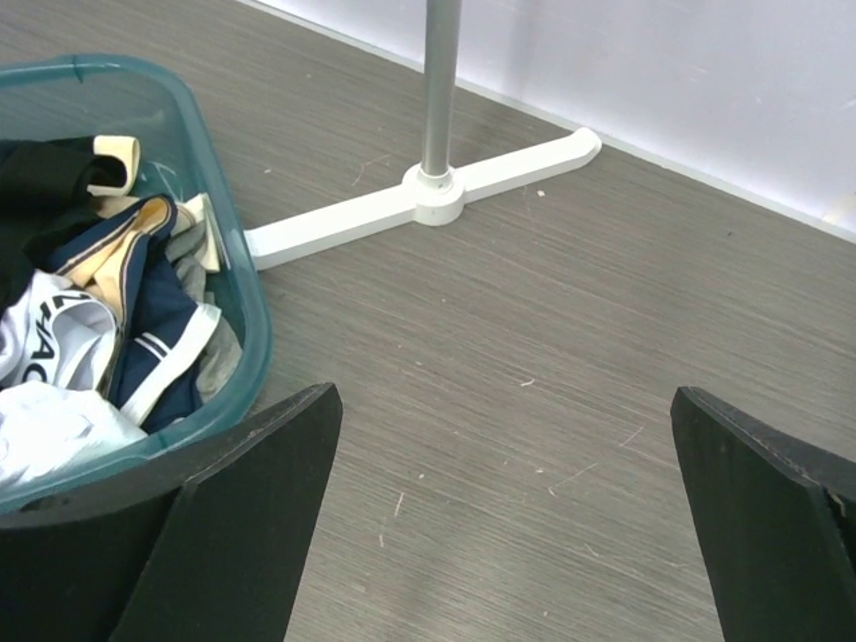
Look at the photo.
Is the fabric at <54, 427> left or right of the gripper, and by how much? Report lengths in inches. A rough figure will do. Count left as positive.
10
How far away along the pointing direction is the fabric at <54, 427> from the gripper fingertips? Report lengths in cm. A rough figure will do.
8
